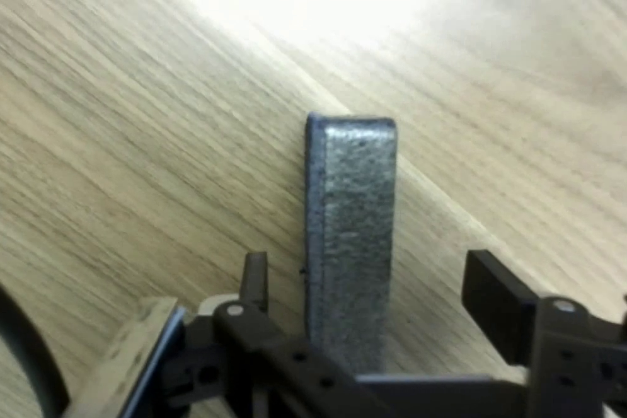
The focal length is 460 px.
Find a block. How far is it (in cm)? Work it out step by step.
Position in the image: (355, 233)
Opposite edges: (306, 242), (392, 245)
Size in the image = sqrt((392 - 306)^2 + (245 - 242)^2) = 86 px
Real size: about 3.2 cm
Depth = focal length * real size / size in the image = 460 * 3.2 / 86 = 17.1 cm
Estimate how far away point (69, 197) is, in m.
0.211
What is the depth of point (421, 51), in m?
0.188
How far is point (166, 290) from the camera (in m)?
0.221
